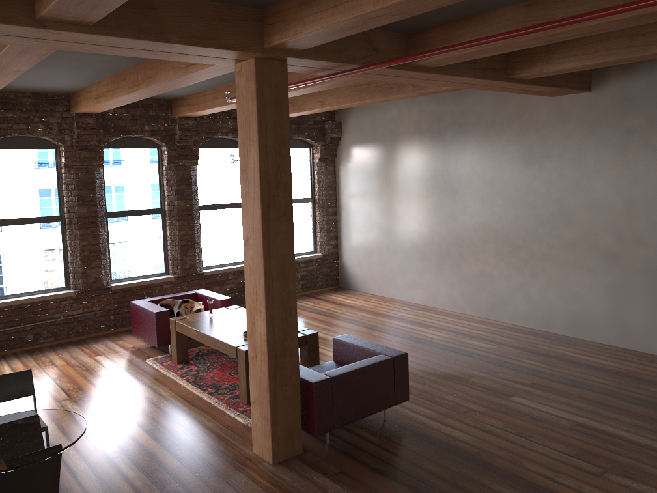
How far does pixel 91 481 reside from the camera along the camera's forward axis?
4.38m

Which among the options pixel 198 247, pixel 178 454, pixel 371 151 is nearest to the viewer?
pixel 178 454

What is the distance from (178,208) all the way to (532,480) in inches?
254

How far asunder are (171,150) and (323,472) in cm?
585

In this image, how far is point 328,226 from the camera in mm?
10821

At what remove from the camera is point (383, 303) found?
965 centimetres

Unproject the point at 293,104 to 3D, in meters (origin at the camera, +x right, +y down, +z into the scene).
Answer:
(-0.53, -2.16, 8.70)

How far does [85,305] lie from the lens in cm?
819

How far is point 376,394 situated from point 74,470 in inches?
97.2

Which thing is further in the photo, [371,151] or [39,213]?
[371,151]

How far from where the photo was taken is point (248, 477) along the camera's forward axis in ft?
14.3

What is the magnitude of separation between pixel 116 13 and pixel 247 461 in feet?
11.0

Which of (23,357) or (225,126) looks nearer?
(23,357)

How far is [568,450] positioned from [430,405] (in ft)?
4.30

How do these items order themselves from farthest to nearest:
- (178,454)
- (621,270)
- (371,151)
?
(371,151) → (621,270) → (178,454)

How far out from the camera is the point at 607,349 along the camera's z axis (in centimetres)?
696

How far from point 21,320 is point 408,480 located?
5811mm

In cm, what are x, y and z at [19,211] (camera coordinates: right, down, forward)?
(-414, -47, 771)

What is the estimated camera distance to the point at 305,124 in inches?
403

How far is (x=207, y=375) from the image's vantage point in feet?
21.3

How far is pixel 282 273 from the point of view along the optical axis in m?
4.42

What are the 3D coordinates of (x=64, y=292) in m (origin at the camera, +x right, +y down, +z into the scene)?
(-3.65, 0.63, 7.99)

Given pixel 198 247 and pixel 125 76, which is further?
pixel 198 247
